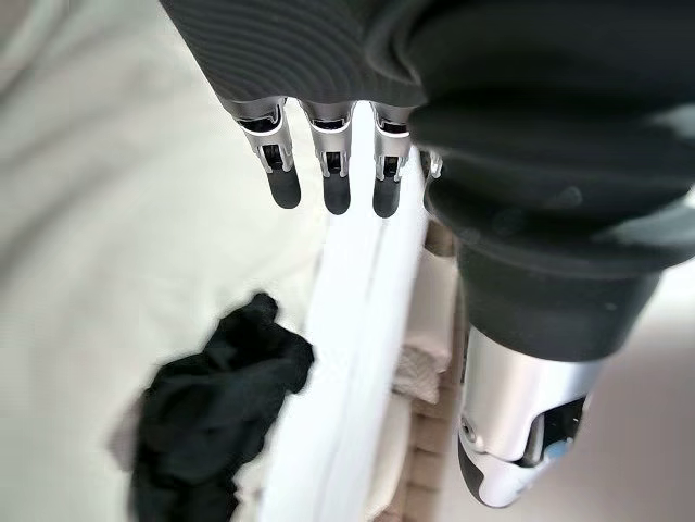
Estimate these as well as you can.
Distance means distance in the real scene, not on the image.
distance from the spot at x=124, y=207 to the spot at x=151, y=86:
141 mm.
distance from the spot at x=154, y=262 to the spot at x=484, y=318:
397 mm.
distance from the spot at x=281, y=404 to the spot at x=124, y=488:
204 mm.
